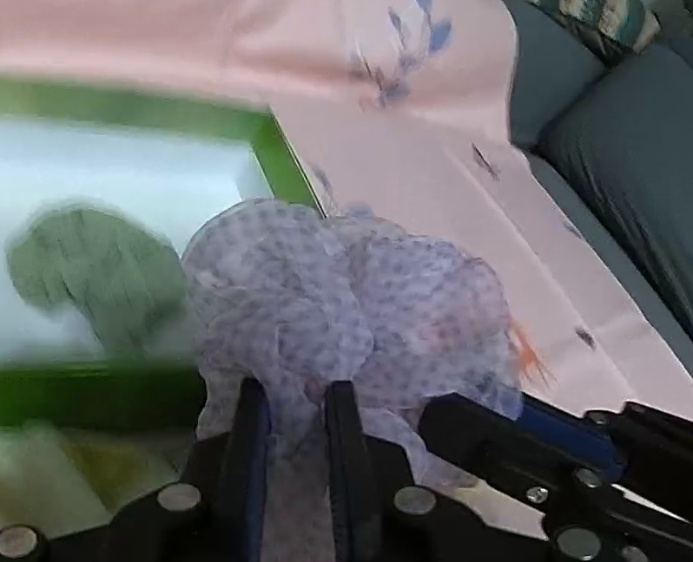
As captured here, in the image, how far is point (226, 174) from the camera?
1.269ft

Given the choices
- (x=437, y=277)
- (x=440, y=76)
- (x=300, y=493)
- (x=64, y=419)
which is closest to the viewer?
(x=300, y=493)

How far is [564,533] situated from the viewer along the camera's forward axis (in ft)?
0.23

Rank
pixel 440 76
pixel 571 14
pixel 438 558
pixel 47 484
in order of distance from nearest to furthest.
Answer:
pixel 438 558
pixel 47 484
pixel 440 76
pixel 571 14

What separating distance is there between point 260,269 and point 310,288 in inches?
0.51

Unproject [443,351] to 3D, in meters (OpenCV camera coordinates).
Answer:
(0.026, 0.019, 0.139)

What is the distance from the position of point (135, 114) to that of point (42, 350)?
0.17m

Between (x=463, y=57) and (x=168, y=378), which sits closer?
(x=168, y=378)

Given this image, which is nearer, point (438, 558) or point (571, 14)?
point (438, 558)

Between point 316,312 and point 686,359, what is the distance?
0.78 m

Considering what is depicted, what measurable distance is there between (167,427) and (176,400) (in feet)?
0.09

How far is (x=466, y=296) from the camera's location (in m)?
0.14

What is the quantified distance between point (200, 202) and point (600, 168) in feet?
2.44

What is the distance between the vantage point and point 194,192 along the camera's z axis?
36.9cm

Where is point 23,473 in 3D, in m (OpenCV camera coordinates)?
(-0.122, 0.076, 0.168)

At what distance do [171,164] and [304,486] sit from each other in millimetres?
297

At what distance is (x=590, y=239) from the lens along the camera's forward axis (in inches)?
30.17

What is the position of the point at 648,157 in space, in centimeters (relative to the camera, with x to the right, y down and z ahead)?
(53.1, -20.9, 80.7)

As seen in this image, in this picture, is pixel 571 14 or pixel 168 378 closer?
pixel 168 378

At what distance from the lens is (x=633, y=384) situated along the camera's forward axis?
1.651ft

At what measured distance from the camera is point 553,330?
1.581 feet

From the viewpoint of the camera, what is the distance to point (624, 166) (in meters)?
0.82

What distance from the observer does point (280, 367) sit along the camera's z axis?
118mm
